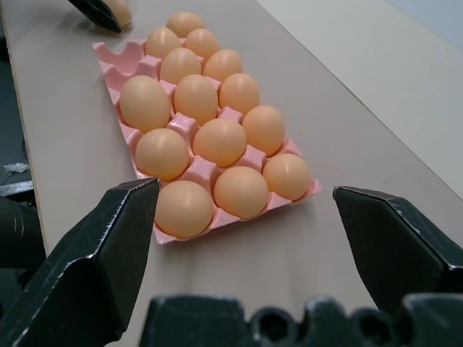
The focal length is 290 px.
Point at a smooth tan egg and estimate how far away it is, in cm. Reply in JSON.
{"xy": [143, 100], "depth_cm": 22.5}
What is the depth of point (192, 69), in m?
0.274
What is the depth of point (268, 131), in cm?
24.3
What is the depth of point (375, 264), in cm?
7.8
